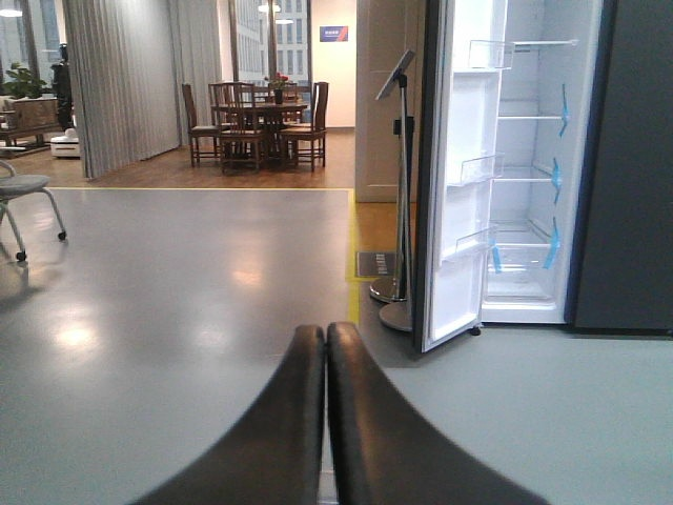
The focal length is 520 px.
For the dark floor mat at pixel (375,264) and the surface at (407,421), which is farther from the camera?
The dark floor mat at pixel (375,264) is more distant.
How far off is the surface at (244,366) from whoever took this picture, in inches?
Somewhere near 75.0 inches.
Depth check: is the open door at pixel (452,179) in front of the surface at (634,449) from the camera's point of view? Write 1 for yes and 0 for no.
0
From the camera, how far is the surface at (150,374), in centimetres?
I'd estimate 187.7 centimetres.
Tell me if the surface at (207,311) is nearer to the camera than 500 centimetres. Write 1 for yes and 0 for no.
1
